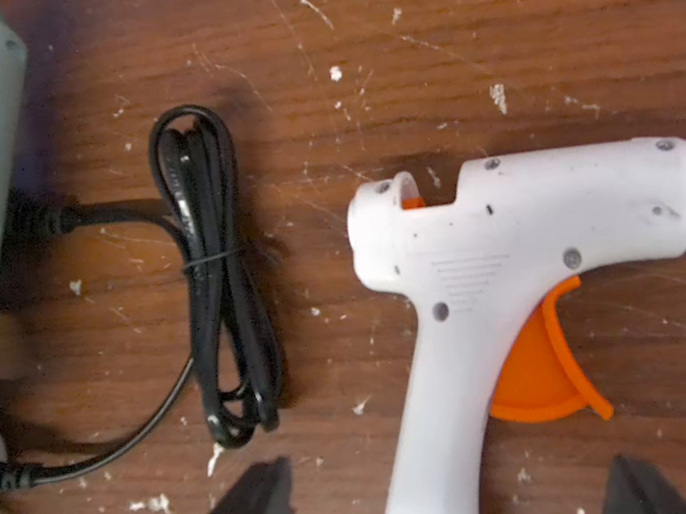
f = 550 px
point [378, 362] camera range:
17 cm
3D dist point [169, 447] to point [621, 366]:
15 cm
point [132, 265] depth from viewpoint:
22 cm
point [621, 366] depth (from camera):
15 cm
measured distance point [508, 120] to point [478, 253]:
5 cm
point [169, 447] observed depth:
20 cm
